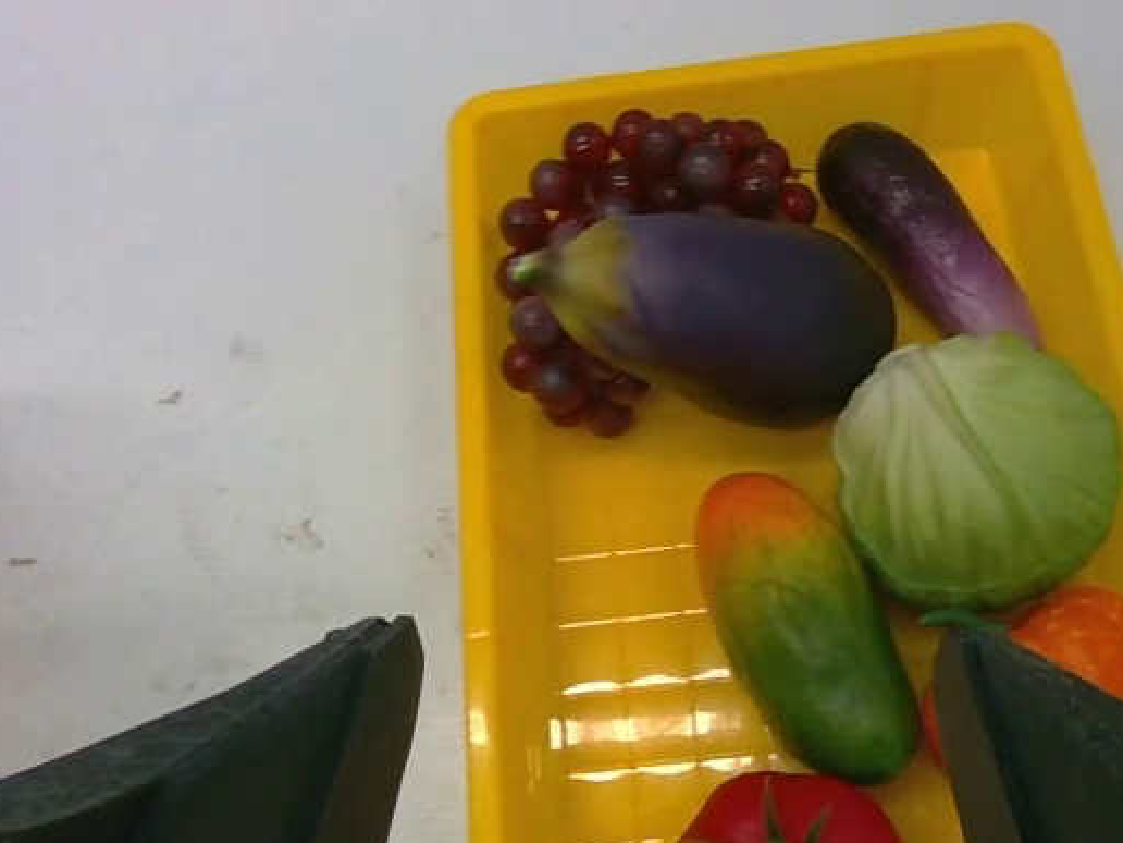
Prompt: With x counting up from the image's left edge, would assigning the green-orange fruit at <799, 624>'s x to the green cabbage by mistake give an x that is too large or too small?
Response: too small

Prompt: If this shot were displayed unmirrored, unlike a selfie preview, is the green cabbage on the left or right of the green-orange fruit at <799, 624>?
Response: right

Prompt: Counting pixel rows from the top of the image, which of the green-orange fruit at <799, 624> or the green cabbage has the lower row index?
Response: the green cabbage

